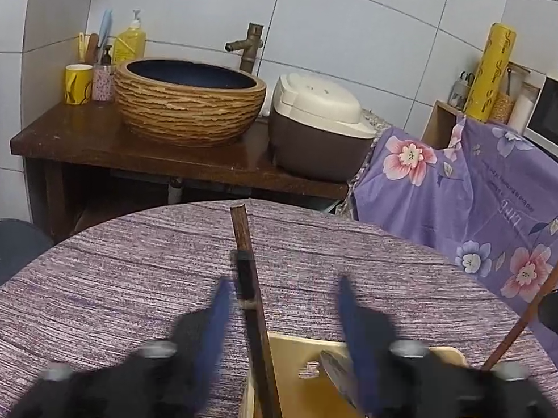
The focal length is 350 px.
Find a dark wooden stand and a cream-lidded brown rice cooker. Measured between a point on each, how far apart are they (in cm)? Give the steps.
Dark wooden stand: pixel (70, 150), depth: about 63.5 cm
Cream-lidded brown rice cooker: pixel (322, 138), depth: about 70.0 cm
Difference across the image: about 53.1 cm
Depth difference = 70.0 - 63.5 = 6.5 cm
Total distance = sqrt(difference across the image^2 + depth difference^2) = sqrt(53.1^2 + 6.5^2) = 53.5 cm
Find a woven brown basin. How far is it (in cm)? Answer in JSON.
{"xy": [174, 101], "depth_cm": 66.5}
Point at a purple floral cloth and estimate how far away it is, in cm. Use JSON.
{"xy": [489, 201], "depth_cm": 91.5}
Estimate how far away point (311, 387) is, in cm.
20.7
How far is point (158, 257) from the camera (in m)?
0.427
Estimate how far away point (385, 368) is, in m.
0.078
